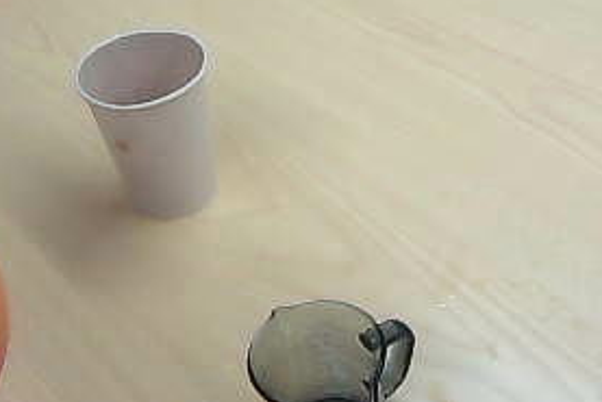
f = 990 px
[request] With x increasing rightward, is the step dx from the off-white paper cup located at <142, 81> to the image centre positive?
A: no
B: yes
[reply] B
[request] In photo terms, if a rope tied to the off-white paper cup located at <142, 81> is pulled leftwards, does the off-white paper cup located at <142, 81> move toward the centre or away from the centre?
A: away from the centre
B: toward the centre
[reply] A
